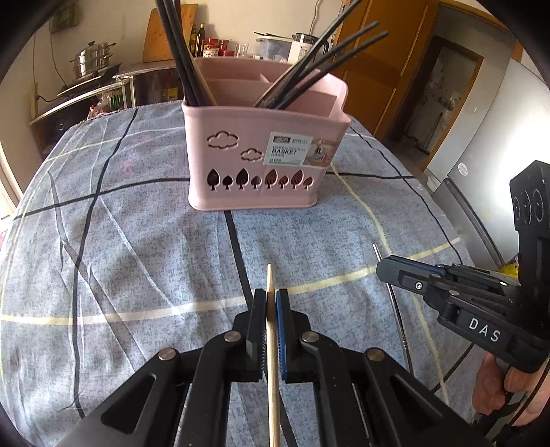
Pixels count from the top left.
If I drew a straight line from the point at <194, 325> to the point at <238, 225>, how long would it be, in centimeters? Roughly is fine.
about 10 cm
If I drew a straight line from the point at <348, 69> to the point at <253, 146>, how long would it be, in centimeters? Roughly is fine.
about 143 cm
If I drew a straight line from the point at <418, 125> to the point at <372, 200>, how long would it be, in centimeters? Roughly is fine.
about 363 cm
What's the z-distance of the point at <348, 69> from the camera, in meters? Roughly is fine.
about 0.99 m
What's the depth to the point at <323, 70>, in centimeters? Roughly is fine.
about 12 cm
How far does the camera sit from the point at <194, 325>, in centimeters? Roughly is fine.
about 14 cm
